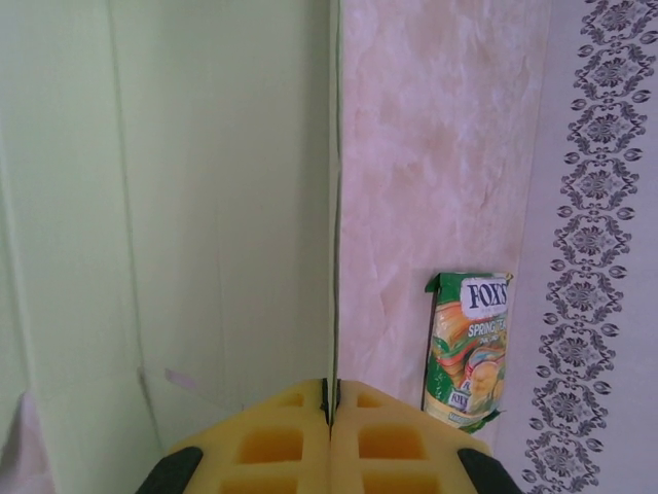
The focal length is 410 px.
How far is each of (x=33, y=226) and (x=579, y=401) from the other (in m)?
0.492

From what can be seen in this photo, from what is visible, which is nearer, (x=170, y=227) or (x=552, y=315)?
(x=170, y=227)

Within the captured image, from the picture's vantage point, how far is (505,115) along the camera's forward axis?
1.337ft

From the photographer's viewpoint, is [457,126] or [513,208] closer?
[457,126]

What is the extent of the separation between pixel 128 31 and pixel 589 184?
0.449m

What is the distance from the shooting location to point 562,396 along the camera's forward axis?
432mm

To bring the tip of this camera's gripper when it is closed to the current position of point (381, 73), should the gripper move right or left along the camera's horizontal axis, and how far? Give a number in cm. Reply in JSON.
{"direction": "right", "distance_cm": 3.4}

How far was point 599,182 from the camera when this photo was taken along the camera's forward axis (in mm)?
423

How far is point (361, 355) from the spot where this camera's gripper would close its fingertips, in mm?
190

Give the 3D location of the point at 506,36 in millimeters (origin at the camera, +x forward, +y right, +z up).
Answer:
(392, 173, 210)

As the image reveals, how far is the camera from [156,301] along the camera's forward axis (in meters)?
0.192

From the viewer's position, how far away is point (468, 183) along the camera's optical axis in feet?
1.196

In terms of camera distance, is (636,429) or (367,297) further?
(636,429)

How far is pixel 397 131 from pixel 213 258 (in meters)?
0.157

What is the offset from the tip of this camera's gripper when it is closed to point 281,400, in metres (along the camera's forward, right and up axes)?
(-0.013, -0.010, 0.006)

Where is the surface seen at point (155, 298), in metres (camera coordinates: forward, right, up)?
(0.192, -0.083, -0.023)

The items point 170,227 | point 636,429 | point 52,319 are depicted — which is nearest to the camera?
point 52,319

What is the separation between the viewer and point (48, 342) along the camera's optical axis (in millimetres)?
158

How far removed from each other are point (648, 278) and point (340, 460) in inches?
17.80

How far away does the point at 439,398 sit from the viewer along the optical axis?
12.77 inches

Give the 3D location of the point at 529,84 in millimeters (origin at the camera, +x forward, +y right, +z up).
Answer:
(445, 223, 185)

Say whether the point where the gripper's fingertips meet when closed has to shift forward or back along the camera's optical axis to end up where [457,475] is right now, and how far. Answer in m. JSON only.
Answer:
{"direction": "back", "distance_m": 0.037}

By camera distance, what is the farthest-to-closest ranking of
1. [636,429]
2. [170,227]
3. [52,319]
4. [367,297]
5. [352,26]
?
[636,429]
[367,297]
[352,26]
[170,227]
[52,319]

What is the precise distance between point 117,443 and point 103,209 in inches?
4.09

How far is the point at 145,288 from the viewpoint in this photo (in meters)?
0.188

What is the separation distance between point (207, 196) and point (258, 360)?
0.292 feet

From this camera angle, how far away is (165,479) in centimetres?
5.5
